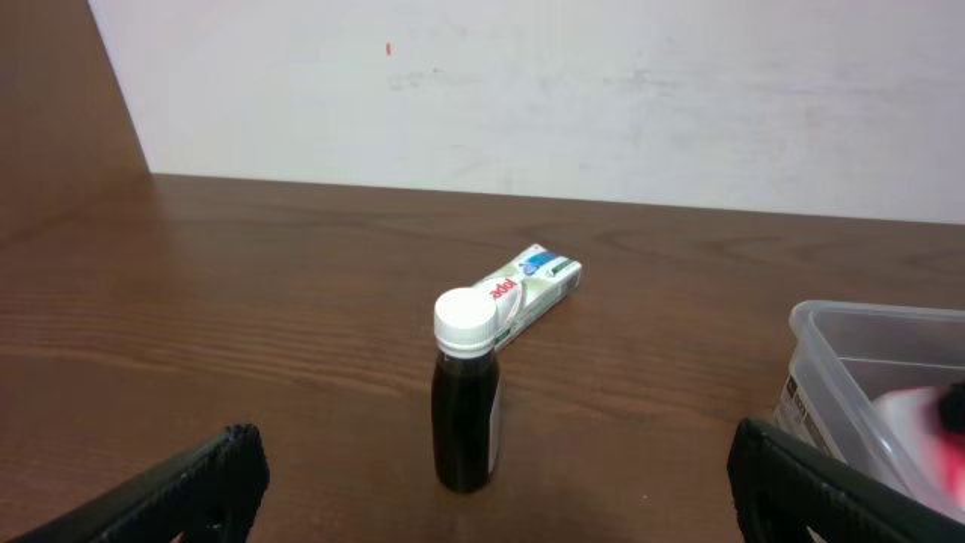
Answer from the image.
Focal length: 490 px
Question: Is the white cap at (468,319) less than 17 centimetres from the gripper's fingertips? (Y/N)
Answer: Y

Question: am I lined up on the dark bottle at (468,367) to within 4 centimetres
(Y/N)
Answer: N

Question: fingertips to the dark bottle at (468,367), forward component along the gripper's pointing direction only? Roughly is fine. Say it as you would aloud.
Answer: Twelve centimetres

